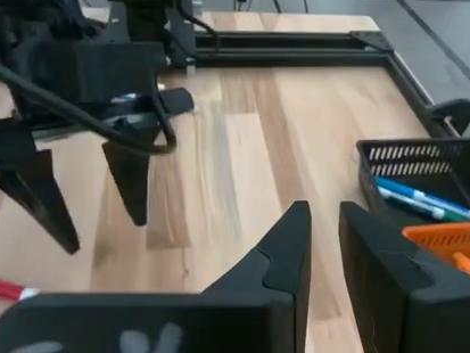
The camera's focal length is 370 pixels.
If the gripper is at the image centre, which way, left or right, must it move in the image to get away from the marker @ <403, 189>?
left
From the camera's point of view, which way should the gripper move to reach the marker @ <403, 189>, left or right?
right
